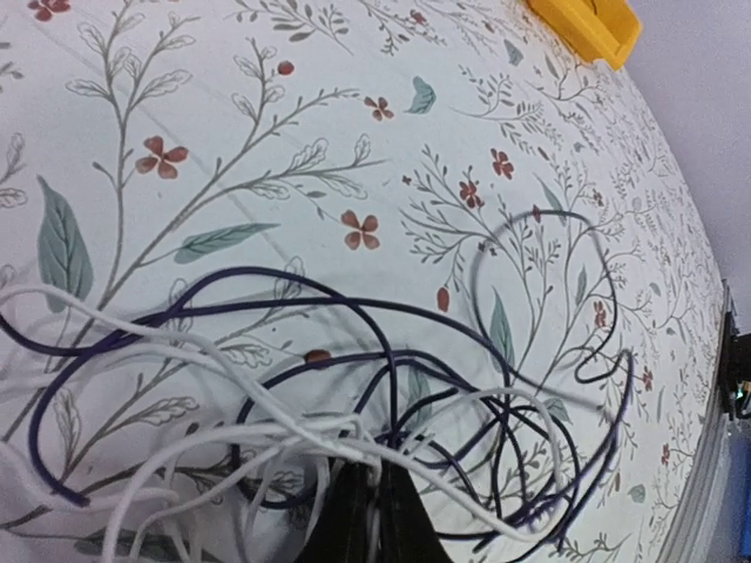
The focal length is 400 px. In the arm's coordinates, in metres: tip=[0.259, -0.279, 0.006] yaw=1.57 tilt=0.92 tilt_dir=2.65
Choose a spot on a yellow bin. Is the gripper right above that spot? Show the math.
Yellow bin: pixel (601, 28)
Going straight down, the gripper lands at: (373, 478)
Gap right in the image ≈ 0.240 m
Gap up in the image ≈ 0.342 m
Image right, in the arm's axes = (cos(yaw), sin(yaw)) = (cos(1.57), sin(1.57)) = (0.001, 1.000)
Image up, in the arm's axes = (-sin(yaw), cos(yaw)) = (-1.000, 0.001)
Move = gap right · image right + gap up · image up = 0.240 · (0.001, 1.000) + 0.342 · (-1.000, 0.001) = (-0.342, 0.240) m
New position = tip + move = (0.259, -0.279) + (-0.342, 0.240) = (-0.083, -0.039) m
Length of the move = √((-0.342)² + 0.240²) = 0.418 m
Lined up (within 0.02 m)? 0.418 ≥ 0.02, so no
